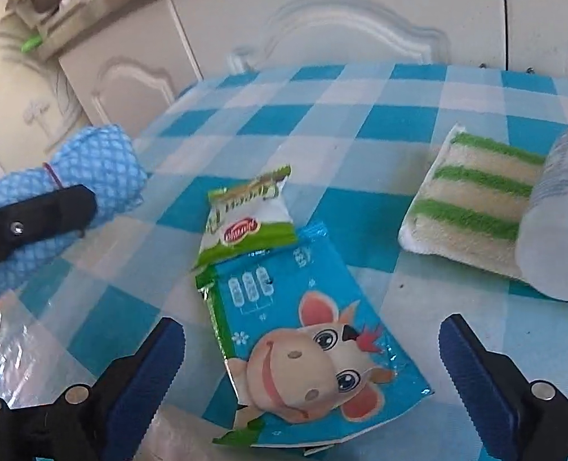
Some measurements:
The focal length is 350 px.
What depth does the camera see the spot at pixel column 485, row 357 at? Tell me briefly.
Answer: Its depth is about 7.8 cm.
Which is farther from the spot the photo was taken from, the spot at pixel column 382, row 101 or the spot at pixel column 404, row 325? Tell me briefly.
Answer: The spot at pixel column 382, row 101, it's more distant.
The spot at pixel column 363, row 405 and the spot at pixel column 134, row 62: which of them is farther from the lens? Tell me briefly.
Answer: The spot at pixel column 134, row 62, I'd say.
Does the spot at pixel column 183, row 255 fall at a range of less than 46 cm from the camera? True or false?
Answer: True
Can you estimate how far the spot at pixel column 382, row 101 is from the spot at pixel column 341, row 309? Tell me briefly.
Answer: Around 21.1 cm, point to point.
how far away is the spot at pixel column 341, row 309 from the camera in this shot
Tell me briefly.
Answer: Depth: 14.0 cm.
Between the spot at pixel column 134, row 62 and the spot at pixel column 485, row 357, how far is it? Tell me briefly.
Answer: About 62.1 cm, straight-line.
